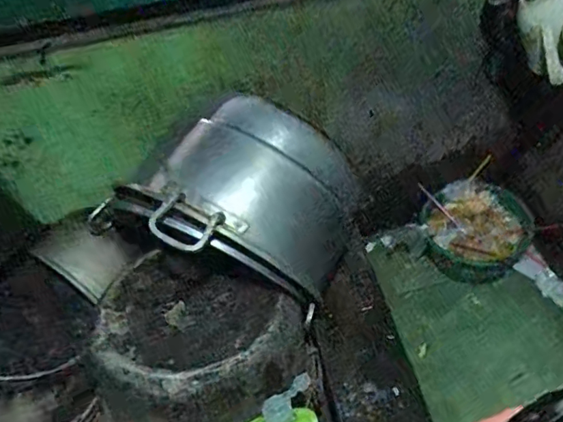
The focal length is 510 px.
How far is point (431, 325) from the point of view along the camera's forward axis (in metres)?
1.01

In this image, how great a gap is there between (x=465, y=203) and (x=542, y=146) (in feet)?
0.67

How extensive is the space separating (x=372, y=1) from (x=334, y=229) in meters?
0.40

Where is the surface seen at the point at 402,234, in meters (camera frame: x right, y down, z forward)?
(0.268, 0.051, 1.103)

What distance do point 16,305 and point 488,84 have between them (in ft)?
3.08

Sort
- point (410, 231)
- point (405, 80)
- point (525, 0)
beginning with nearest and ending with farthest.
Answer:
point (525, 0) → point (405, 80) → point (410, 231)

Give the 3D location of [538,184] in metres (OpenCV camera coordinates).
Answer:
(0.554, -0.057, 1.048)

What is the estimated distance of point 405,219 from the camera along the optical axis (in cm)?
114.2

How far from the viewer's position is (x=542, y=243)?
103.1 cm

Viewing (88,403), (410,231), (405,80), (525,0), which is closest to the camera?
(525,0)

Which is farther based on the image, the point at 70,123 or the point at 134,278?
the point at 70,123

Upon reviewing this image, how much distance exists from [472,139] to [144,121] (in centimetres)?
68.5

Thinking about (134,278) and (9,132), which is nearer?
(134,278)

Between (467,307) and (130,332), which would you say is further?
(467,307)

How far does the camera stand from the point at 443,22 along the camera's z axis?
0.91m

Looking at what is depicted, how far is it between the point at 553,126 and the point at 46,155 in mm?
983

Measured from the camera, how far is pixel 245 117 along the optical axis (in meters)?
0.69

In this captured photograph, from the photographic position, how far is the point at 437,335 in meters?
1.00

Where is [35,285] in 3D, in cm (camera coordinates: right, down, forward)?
(-35.9, 11.0, 78.0)

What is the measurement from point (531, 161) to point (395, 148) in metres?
0.30

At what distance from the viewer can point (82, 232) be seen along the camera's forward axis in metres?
0.83

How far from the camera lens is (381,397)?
0.72 meters

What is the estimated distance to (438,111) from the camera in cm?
105.5
